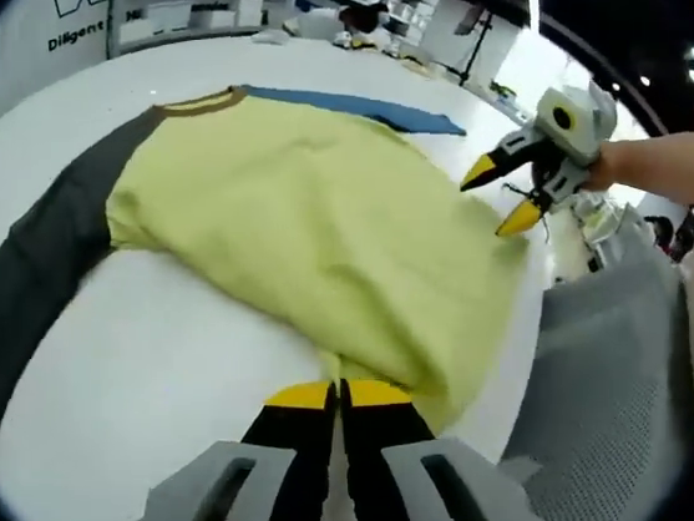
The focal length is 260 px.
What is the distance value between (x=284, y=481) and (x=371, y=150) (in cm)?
29.6

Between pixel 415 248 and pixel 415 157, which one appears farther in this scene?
pixel 415 157

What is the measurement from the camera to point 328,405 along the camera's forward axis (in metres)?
0.086

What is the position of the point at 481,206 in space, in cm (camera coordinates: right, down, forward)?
(16.5, -6.5, 28.9)

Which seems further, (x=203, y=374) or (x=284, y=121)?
(x=284, y=121)

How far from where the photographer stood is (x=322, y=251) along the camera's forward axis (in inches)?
6.63

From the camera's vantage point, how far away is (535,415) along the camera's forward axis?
140 millimetres

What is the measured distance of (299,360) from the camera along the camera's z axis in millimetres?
126

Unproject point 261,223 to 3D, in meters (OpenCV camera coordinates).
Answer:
(-0.055, -0.023, 0.161)

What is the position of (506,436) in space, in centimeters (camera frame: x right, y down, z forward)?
(11.5, 12.4, 13.1)

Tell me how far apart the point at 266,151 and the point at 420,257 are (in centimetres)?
16.3

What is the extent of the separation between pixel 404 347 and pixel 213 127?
0.264 m

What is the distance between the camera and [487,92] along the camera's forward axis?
7.896 feet

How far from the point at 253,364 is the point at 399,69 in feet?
3.999

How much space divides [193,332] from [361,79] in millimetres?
643

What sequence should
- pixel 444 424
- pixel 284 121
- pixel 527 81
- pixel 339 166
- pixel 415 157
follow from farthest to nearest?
pixel 527 81, pixel 415 157, pixel 284 121, pixel 339 166, pixel 444 424

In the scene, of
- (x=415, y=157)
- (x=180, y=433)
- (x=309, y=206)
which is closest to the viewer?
(x=180, y=433)

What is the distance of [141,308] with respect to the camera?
10.9cm

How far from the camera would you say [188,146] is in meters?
0.195

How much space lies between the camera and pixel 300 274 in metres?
0.152

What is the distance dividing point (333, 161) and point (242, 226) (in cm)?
12.3

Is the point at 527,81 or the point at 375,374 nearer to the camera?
the point at 375,374

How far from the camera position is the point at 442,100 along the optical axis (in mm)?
696
